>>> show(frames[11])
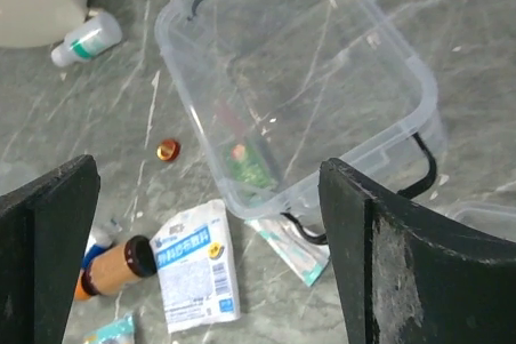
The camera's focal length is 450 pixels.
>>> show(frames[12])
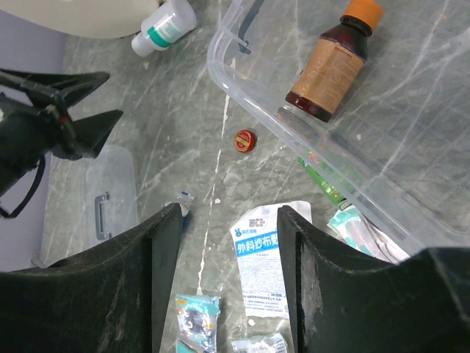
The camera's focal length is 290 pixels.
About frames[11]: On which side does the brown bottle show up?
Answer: left
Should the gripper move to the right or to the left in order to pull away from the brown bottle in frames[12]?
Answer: left
